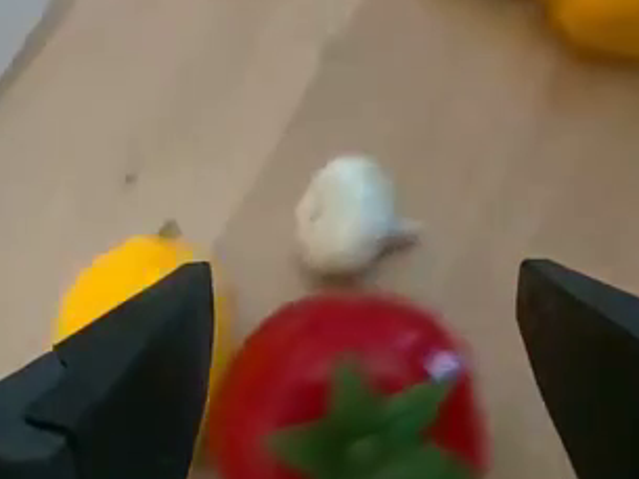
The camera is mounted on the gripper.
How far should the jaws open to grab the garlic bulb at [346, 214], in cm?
I'd put it at 3.5 cm.

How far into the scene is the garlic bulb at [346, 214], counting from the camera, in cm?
Roughly 20.1 cm from the viewpoint.

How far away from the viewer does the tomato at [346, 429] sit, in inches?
The depth is 5.7 in.

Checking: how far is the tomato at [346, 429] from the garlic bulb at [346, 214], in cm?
It comes to 7.2 cm.

